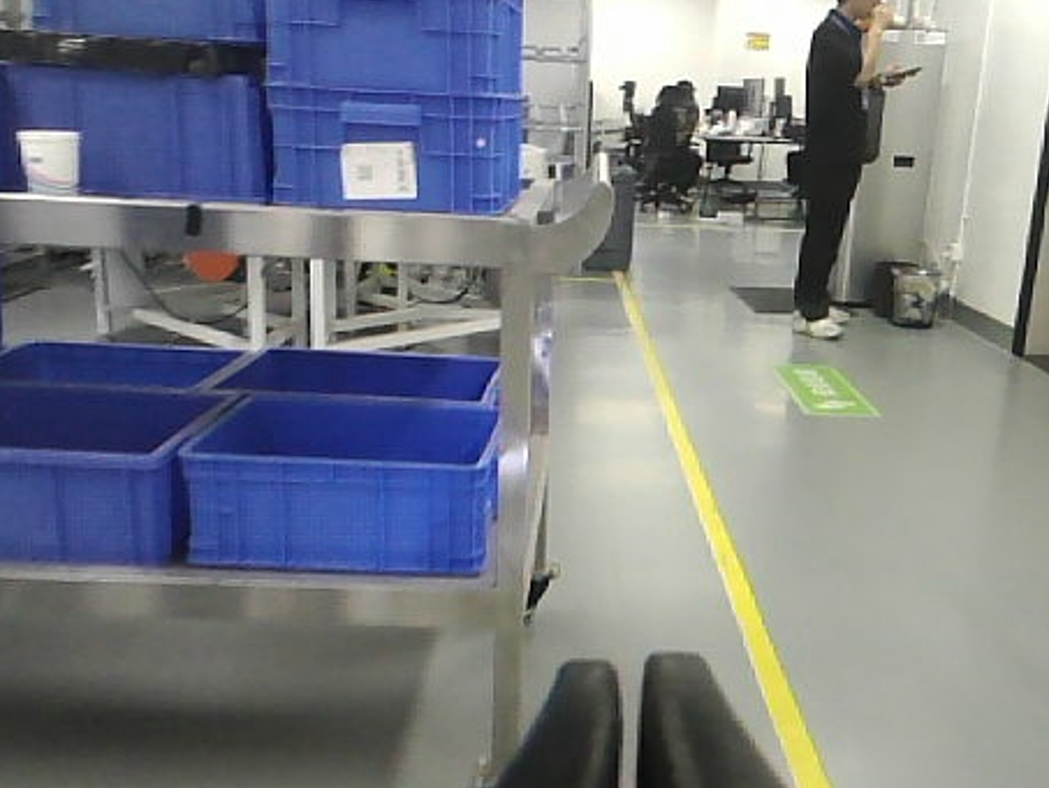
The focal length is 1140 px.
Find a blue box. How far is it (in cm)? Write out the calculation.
Pixel: (329, 485)
Edge pixels: (187, 478), (488, 489)
Size in the image = √((488 − 187)² + (489 − 478)²) = 301 px
Real size ≈ 39.5 cm
Depth = focal length × real size ÷ size in the image = 1140 × 39.5 ÷ 301 = 149.6 cm
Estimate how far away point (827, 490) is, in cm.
316.2
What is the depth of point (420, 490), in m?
1.518
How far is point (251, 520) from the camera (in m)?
1.531
